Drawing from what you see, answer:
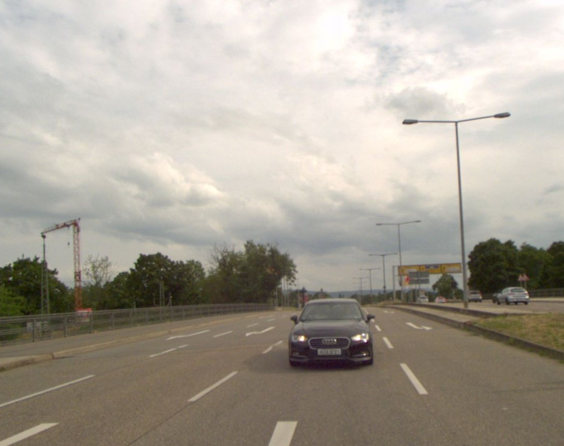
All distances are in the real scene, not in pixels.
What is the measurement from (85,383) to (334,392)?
5636mm

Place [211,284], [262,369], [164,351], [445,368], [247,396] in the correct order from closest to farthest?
1. [247,396]
2. [445,368]
3. [262,369]
4. [164,351]
5. [211,284]

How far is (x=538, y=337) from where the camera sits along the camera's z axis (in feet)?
39.1

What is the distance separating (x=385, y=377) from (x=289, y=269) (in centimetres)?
6118

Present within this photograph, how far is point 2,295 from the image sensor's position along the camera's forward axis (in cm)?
7388

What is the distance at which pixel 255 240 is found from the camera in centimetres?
7092

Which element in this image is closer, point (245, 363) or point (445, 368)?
point (445, 368)

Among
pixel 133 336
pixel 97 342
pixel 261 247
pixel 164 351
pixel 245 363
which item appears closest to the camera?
pixel 245 363

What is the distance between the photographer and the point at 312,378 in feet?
29.4

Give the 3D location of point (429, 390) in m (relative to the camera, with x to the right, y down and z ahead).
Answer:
(2.39, 2.68, 7.31)

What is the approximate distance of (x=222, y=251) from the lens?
233 feet

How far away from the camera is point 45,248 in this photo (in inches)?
1448

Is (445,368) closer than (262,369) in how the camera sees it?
Yes

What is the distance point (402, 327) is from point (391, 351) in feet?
25.0

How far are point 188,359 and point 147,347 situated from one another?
4.95m

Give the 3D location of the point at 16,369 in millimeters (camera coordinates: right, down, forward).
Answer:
(-6959, 3861, 12534)

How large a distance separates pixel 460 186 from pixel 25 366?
21.6 meters

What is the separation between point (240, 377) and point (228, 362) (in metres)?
2.37

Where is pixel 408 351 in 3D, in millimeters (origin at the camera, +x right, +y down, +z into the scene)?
(3385, 3389, 12284)

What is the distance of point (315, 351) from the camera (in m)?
9.16

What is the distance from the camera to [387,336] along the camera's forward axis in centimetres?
1632

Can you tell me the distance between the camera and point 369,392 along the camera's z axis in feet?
24.5

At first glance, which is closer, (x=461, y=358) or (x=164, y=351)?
(x=461, y=358)
